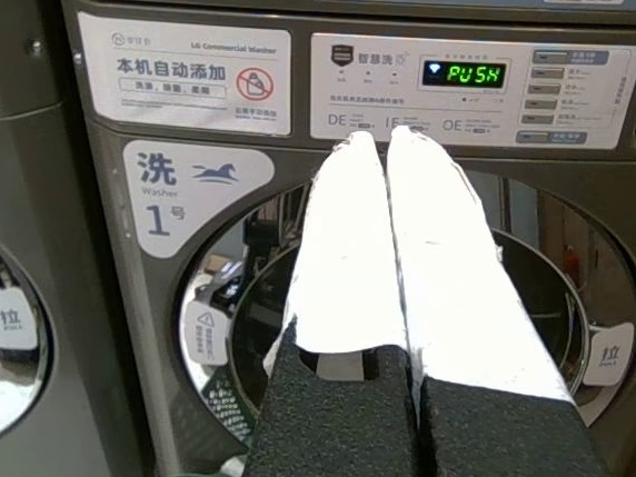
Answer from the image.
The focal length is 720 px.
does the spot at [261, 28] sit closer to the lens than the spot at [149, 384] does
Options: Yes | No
Yes
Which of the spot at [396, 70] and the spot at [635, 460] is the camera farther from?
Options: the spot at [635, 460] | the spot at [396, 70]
the spot at [635, 460]
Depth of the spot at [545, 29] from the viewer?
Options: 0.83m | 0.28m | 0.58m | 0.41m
0.58m
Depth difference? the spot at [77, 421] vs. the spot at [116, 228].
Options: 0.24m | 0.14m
0.24m
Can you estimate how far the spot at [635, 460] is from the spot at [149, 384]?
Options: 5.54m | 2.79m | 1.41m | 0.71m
0.71m
